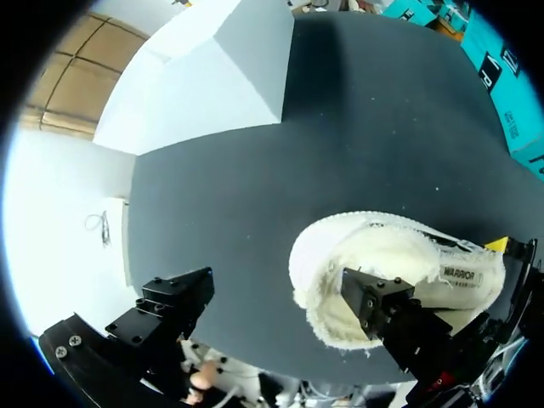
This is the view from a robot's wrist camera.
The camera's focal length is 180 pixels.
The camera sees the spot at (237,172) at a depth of 22.0 centimetres.
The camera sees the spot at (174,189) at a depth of 26.2 centimetres.
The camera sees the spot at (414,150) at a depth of 15.0 centimetres.
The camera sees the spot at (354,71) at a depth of 17.3 centimetres.
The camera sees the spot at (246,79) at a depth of 12.2 centimetres.
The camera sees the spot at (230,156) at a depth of 22.5 centimetres.
